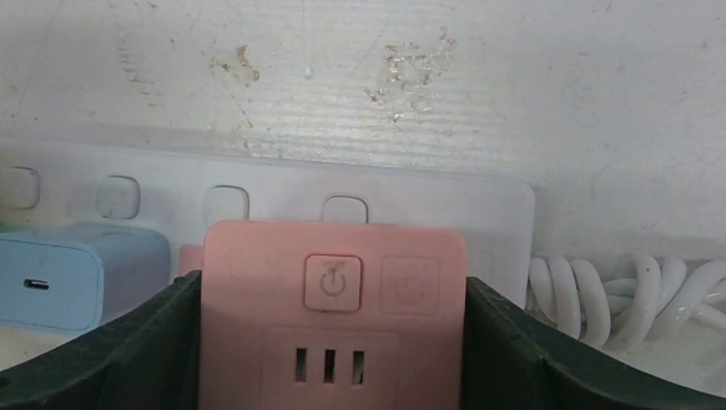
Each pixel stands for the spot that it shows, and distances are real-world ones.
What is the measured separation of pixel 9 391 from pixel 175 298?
0.162ft

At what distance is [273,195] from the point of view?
18.6 cm

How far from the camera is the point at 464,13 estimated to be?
0.203 metres

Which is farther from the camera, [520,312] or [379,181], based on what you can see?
[379,181]

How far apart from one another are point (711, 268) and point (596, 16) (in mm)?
98

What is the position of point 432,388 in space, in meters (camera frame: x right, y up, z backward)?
(0.015, -0.040, -0.118)

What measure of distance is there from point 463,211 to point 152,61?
0.141 meters

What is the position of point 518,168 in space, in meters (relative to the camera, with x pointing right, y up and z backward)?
(0.057, 0.013, -0.203)

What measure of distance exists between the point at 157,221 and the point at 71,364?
0.382 ft

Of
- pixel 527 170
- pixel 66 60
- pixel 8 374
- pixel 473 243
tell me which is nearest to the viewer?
pixel 8 374

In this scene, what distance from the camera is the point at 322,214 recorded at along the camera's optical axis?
0.600ft

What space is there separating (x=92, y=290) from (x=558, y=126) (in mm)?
165

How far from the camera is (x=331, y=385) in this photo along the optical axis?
0.384 feet

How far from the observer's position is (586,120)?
199mm

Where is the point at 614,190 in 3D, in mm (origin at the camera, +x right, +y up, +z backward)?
(91, 5, -198)

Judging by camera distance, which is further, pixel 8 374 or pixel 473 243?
pixel 473 243

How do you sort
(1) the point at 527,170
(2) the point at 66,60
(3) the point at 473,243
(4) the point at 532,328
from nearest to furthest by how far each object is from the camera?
(4) the point at 532,328 < (3) the point at 473,243 < (1) the point at 527,170 < (2) the point at 66,60

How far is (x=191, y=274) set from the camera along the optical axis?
0.135 m

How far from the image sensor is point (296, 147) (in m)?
0.214

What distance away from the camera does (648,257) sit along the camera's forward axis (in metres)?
0.196

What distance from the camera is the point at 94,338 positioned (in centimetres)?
9.2

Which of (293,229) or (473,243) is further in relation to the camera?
(473,243)

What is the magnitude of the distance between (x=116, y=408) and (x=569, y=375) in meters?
0.066
